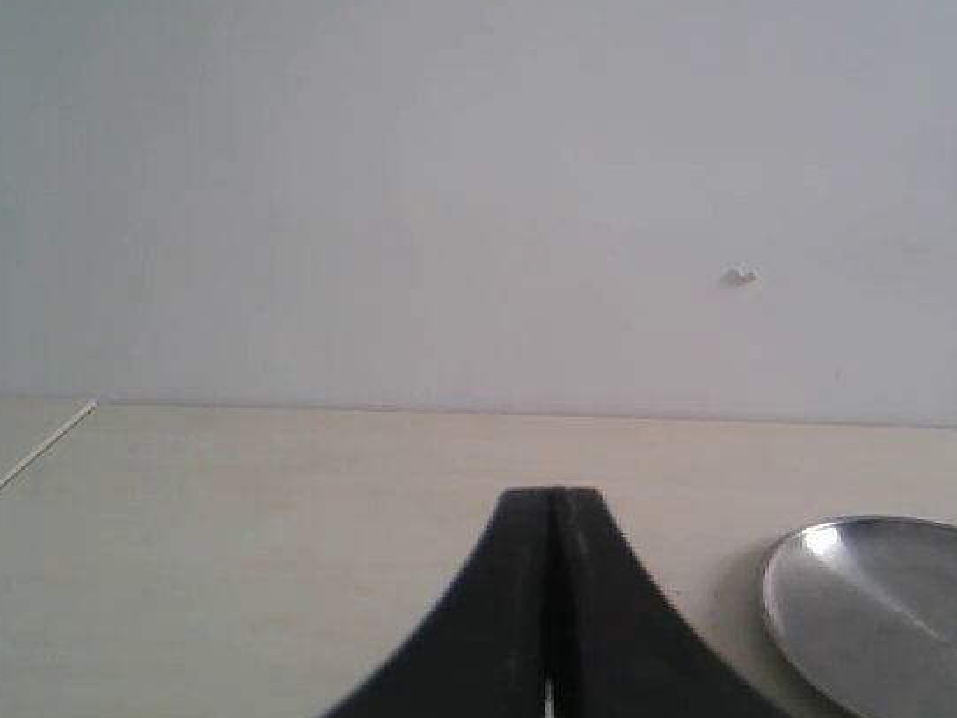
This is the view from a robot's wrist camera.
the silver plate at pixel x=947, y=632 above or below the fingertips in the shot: below
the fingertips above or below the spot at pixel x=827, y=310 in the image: below
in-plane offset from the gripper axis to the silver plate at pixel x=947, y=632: right by 21 centimeters, down by 24 centimeters
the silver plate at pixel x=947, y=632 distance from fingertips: 42 centimeters
